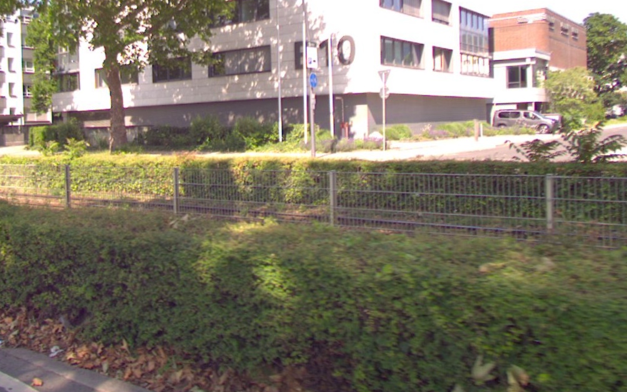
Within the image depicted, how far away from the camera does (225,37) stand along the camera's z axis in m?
40.5

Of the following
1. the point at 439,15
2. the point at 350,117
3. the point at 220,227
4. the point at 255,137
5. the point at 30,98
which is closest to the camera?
the point at 220,227

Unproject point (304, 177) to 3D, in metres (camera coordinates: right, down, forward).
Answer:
(-0.17, -0.32, 11.40)

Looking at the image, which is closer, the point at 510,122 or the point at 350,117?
the point at 350,117

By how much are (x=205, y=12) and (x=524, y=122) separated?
29.9m

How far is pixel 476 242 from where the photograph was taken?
25.1ft

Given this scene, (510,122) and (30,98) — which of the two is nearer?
(510,122)

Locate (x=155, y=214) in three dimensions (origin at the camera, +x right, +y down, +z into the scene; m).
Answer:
(-2.63, 0.32, 10.24)

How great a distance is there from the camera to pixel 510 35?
64.8 m

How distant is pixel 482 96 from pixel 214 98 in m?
22.7

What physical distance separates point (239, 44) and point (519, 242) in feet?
112

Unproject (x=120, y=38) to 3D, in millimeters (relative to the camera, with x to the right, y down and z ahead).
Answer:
(-8480, -6768, 26332)

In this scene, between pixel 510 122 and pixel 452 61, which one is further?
pixel 510 122

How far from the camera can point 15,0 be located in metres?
28.5

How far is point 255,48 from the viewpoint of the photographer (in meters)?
39.7

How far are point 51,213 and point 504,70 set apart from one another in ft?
183

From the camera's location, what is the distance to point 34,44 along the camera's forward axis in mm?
64125

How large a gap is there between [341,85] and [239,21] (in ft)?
28.9

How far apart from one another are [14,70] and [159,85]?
34.1 metres

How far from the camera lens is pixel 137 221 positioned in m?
9.78

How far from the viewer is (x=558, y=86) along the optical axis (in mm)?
60976

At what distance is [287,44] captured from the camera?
3804 cm

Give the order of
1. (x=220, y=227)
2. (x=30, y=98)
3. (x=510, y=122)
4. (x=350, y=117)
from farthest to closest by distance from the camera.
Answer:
(x=30, y=98) > (x=510, y=122) > (x=350, y=117) > (x=220, y=227)
